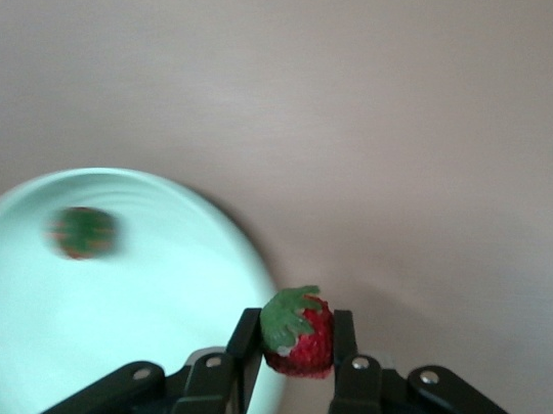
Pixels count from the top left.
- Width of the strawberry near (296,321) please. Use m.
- 0.025 m
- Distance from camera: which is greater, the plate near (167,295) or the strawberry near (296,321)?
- the plate
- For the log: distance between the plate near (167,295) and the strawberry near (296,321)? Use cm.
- 13.7 cm
